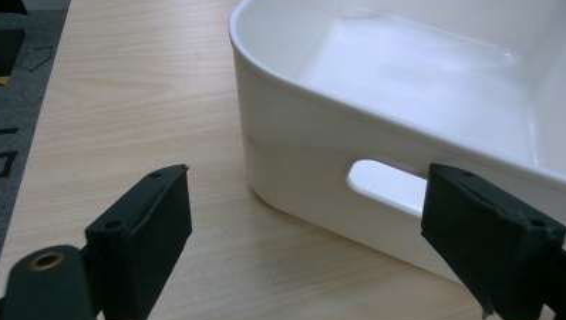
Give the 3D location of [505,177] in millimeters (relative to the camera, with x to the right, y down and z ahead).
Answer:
(66, 5, 91)

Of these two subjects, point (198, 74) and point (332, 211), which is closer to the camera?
point (332, 211)

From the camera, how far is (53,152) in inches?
7.45

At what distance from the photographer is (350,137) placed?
0.345 ft

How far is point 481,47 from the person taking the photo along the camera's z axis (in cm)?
30.3

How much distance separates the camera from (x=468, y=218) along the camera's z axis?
78mm

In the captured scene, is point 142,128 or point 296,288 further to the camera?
point 142,128

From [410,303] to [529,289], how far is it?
98mm

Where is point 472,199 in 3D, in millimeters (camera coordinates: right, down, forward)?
(48, 10, 77)

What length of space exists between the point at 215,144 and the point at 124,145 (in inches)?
2.25

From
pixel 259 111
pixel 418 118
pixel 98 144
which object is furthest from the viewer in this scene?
pixel 418 118

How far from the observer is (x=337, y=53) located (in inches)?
11.17

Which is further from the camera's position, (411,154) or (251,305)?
(251,305)

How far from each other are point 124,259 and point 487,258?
8.1 cm

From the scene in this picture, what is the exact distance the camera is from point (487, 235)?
0.073 metres

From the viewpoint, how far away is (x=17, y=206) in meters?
0.167

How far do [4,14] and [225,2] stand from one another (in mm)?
1740

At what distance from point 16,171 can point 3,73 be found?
503mm

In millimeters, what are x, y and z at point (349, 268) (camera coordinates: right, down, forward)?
(35, 57, 163)

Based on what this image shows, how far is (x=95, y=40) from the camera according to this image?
257mm

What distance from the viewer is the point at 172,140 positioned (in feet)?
0.663

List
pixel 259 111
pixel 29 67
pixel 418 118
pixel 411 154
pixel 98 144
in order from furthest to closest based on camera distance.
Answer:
1. pixel 29 67
2. pixel 418 118
3. pixel 98 144
4. pixel 259 111
5. pixel 411 154

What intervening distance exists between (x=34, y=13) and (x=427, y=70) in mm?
1955
